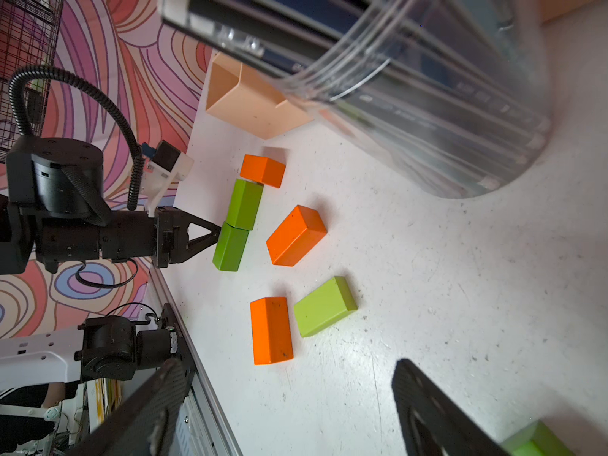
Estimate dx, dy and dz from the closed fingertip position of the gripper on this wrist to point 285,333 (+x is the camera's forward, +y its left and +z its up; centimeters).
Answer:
(17.3, 1.5, -5.4)

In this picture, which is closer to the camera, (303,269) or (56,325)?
(303,269)

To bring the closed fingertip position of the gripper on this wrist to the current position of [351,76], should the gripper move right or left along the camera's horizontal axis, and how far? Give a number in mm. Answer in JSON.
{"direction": "right", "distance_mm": 19}

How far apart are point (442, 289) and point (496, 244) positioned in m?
0.041

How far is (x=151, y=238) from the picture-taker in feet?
1.019

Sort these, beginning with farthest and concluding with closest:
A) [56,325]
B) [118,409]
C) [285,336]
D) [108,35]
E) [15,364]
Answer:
[56,325] → [108,35] → [15,364] → [285,336] → [118,409]

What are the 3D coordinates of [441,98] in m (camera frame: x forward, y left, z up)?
(0.098, -0.051, 0.045)

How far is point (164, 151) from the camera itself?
0.319 m

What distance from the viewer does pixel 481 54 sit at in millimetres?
94

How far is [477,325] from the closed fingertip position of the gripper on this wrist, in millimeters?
129

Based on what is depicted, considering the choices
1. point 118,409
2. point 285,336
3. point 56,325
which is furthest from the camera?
point 56,325

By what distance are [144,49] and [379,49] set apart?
703 millimetres

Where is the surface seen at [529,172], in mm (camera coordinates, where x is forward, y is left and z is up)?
(156, -131, 30)

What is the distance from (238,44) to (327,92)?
0.102 ft

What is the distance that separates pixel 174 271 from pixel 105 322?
17.6cm

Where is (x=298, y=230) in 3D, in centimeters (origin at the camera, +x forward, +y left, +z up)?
(24.7, 0.7, -0.2)

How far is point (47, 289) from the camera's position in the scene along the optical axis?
22.47 inches

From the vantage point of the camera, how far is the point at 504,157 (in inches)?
5.46

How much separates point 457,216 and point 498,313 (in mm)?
60

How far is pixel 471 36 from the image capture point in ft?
0.283

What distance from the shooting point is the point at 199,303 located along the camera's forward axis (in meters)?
0.447

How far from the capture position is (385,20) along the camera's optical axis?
0.222 feet

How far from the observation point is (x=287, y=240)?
0.842 feet

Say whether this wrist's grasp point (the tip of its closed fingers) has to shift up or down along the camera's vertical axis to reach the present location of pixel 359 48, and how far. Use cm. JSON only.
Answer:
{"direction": "up", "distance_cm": 9.7}

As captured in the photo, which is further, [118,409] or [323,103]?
[323,103]

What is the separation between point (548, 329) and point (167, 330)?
0.539 m

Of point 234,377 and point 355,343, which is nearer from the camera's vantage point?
point 355,343
